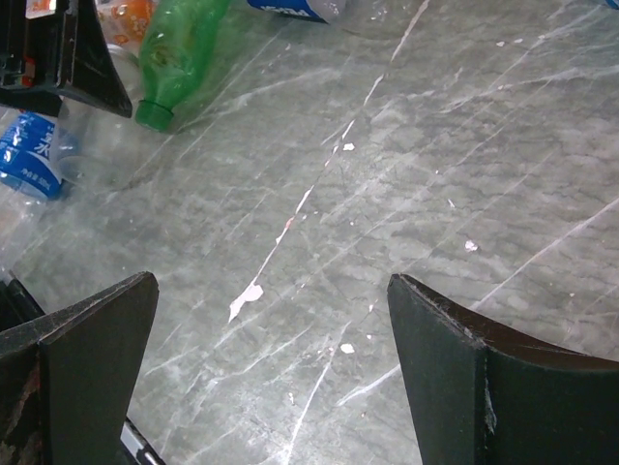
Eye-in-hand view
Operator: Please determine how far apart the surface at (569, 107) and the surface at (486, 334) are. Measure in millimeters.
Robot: 224
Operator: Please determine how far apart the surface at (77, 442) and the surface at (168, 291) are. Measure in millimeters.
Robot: 242
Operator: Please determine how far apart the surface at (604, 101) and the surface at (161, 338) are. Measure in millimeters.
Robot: 332
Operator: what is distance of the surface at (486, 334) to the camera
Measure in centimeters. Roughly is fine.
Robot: 9
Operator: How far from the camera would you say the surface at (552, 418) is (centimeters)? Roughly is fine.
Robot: 6
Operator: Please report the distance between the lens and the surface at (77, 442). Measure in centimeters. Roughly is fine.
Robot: 9
